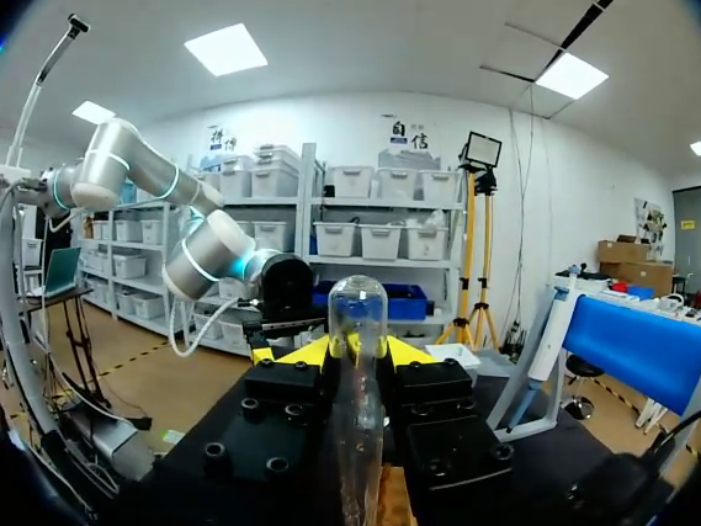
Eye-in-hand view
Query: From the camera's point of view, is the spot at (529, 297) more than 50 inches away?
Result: Yep.
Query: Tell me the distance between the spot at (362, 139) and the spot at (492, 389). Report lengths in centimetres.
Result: Somewhere around 233.0 centimetres.
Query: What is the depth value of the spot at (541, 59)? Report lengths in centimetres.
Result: Roughly 116.2 centimetres from the viewpoint.
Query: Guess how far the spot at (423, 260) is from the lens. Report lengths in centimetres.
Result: Maybe 175.2 centimetres.
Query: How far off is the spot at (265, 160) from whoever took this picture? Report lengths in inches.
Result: Approximately 72.9 inches.
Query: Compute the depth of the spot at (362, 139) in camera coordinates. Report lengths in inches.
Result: Around 89.6 inches.
